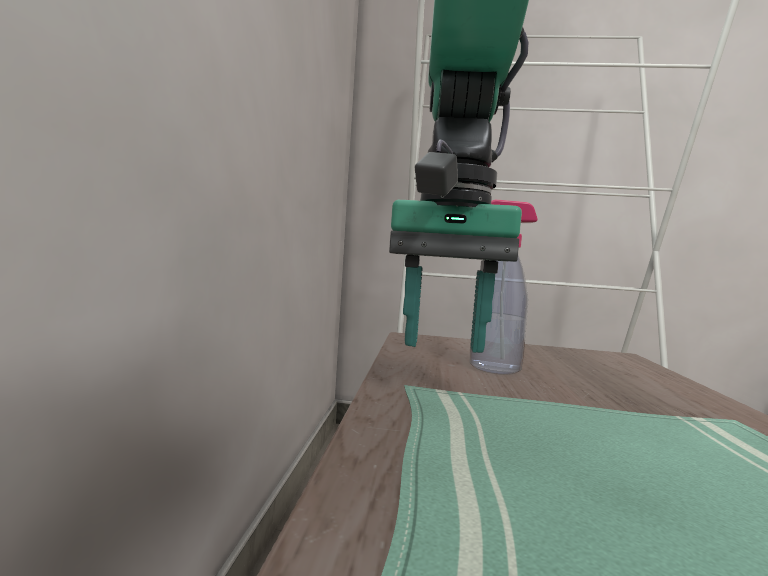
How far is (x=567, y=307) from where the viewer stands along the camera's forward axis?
137.8 cm

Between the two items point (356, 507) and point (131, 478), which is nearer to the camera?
point (356, 507)

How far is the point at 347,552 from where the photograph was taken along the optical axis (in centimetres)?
17.6

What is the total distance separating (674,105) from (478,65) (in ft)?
4.44

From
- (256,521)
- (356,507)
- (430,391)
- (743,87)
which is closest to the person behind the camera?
(356,507)

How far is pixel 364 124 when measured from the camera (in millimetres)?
1411

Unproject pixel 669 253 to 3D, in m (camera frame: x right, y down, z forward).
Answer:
(0.938, -0.113, 1.330)

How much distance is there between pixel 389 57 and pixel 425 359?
1.24m

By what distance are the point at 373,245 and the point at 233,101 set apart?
86.4 centimetres

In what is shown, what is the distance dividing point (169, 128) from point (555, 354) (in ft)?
1.94

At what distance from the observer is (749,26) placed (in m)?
1.26

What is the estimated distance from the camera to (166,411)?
502 millimetres

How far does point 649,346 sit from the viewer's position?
4.454ft

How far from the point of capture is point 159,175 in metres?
0.46

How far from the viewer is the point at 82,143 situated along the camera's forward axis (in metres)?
0.35

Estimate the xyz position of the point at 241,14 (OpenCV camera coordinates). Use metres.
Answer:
(-0.214, -0.411, 0.608)

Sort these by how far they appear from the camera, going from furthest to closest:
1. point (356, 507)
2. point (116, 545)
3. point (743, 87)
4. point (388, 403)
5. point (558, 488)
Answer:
1. point (743, 87)
2. point (116, 545)
3. point (388, 403)
4. point (558, 488)
5. point (356, 507)

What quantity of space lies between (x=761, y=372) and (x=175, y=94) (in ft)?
5.84

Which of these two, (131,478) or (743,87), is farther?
(743,87)

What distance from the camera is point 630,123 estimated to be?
1.31 m

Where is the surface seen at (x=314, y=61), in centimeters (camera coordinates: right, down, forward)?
(-16.6, -54.0, 96.4)

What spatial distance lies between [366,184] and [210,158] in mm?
907

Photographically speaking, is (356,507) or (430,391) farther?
(430,391)
